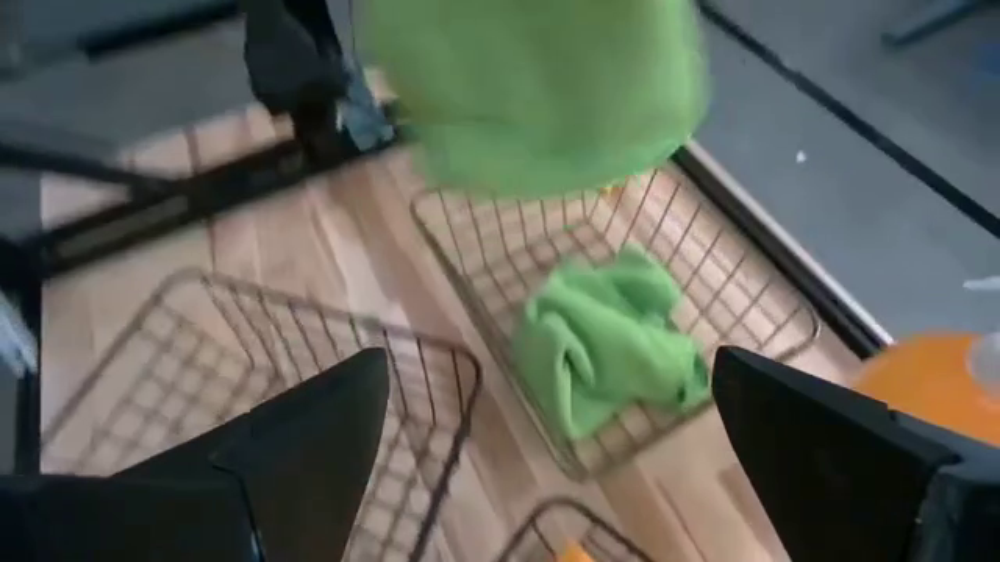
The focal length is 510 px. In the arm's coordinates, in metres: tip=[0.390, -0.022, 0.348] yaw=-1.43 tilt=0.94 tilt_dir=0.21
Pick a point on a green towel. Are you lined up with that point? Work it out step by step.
Green towel: pixel (605, 356)
Where the gripper would land if lowered vertically: (560, 548)
Error right in the picture ~ 0.044 m
Error up in the picture ~ 0.134 m
Picture right, in the arm's axes = (cos(yaw), sin(yaw)) = (cos(-1.43), sin(-1.43)) = (0.140, -0.990)
Picture up, in the arm's axes = (-sin(yaw), cos(yaw)) = (0.990, 0.140)
Move = error right * picture right + error up * picture up = 0.044 * (0.140, -0.990) + 0.134 * (0.990, 0.140) = (0.139, -0.025) m
Target = tip + move = (0.390, -0.022) + (0.139, -0.025) = (0.529, -0.047) m
Distance to move = sqrt(0.139**2 + (-0.025)**2) = 0.141 m
Lined up (within 0.02 m)? 0.141 >= 0.02, so no
